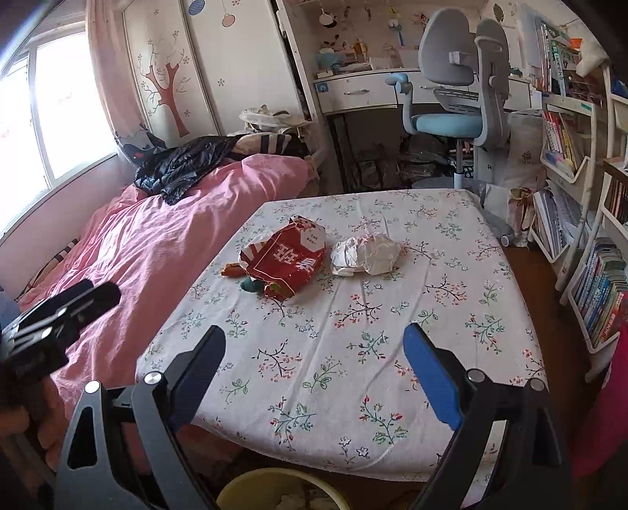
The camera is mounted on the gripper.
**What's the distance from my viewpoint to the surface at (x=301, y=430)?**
17.4 centimeters.

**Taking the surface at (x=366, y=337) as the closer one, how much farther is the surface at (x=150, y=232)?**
28.1 centimeters.

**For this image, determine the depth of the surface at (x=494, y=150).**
77.4 centimeters.

